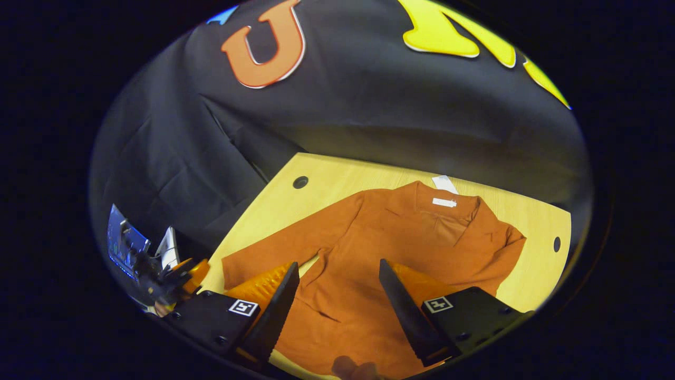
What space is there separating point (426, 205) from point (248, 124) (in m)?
0.654

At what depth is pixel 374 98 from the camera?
25.3cm

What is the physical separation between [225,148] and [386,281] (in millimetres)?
763

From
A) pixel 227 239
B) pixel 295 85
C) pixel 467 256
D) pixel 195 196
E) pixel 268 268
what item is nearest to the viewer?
pixel 467 256

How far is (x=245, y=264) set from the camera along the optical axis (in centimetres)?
37.2

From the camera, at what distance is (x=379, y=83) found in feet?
0.722

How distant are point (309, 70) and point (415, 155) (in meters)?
0.313

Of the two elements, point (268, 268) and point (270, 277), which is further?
point (268, 268)

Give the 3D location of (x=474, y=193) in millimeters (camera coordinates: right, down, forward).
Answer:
(345, -1, 327)

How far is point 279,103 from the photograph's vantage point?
34.9 centimetres

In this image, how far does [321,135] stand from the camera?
1.442 ft

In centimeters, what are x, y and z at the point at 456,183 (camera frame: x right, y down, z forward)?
(30.8, -3.0, 36.3)

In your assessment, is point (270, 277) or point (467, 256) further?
point (467, 256)

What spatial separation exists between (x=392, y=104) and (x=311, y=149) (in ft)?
1.214

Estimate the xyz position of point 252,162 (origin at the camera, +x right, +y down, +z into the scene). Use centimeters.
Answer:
(-39.8, -16.9, 70.4)

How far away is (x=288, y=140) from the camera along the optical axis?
56.0 cm

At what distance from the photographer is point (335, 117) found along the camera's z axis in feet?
1.115

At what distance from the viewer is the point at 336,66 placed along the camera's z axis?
0.696 ft

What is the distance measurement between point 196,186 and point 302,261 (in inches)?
27.48

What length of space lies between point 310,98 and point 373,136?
0.554ft

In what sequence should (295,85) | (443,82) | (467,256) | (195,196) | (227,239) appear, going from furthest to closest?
(195,196)
(227,239)
(295,85)
(467,256)
(443,82)

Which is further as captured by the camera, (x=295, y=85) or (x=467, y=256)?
(x=295, y=85)

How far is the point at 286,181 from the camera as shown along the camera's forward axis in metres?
0.571
